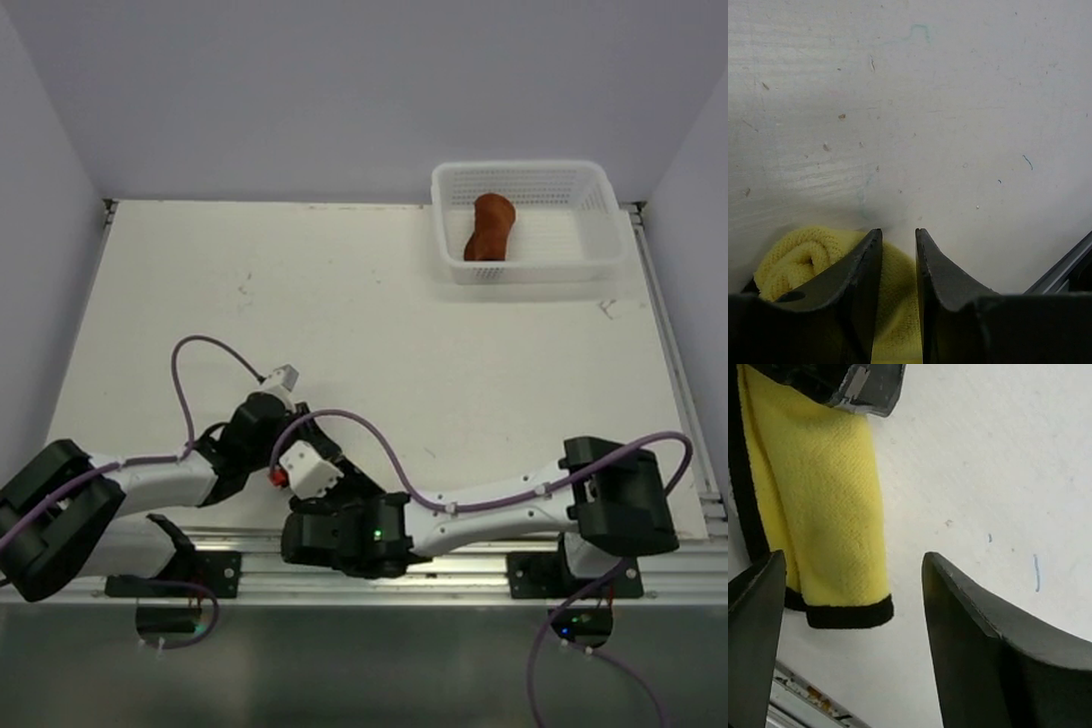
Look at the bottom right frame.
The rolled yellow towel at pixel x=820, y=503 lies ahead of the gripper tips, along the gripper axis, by 42 millimeters.
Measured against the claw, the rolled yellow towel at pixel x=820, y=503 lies left.
